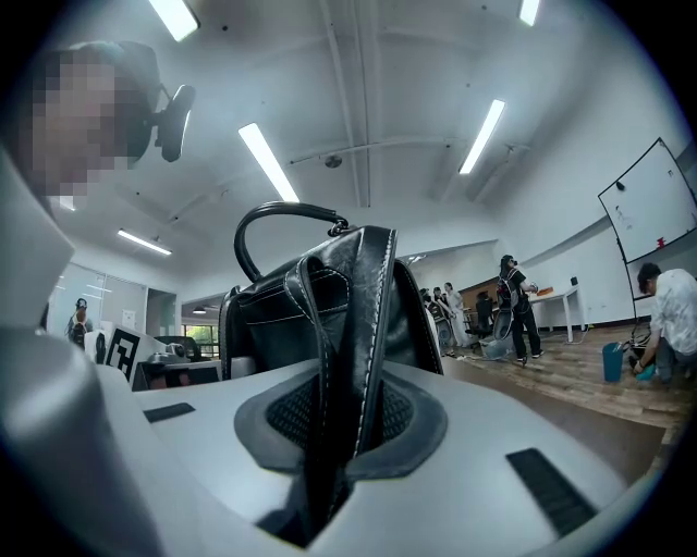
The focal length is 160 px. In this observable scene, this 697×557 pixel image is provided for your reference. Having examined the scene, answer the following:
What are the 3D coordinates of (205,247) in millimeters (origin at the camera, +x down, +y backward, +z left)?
(-769, -3635, 3875)

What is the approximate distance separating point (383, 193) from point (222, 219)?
3.62 m

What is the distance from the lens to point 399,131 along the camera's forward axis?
188.1 cm

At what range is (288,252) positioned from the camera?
3.42m

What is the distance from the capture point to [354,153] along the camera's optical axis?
7.151 ft

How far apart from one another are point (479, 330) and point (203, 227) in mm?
6555

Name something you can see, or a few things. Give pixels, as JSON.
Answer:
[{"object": "backpack", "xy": [283, 305]}]

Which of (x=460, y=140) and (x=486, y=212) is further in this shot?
(x=486, y=212)

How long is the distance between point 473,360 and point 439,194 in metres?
3.50

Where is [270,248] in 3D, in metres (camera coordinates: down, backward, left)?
(-0.609, -3.474, 1.724)

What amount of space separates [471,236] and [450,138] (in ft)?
6.72

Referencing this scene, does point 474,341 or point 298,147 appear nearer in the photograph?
point 298,147

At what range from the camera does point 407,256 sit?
3.15 meters

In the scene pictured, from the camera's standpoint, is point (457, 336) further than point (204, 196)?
Yes

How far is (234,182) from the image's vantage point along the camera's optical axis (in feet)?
7.72

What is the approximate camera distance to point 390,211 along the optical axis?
3.37m

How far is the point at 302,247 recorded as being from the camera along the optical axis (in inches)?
134.09

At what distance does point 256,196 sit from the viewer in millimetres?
2796
